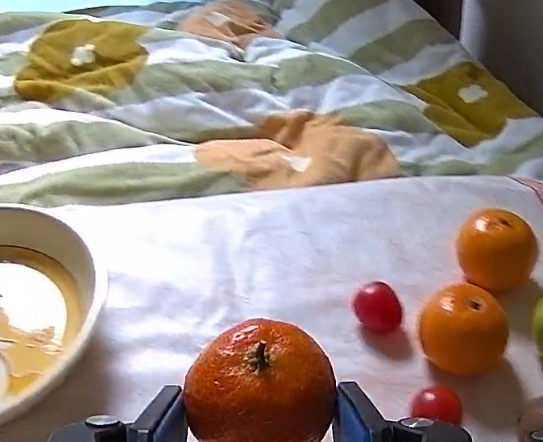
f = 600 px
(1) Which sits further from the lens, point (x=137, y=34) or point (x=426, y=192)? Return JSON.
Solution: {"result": "point (x=137, y=34)"}
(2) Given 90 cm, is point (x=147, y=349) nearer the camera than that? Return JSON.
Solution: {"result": true}
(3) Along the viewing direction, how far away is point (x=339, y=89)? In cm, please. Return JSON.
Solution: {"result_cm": 96.5}
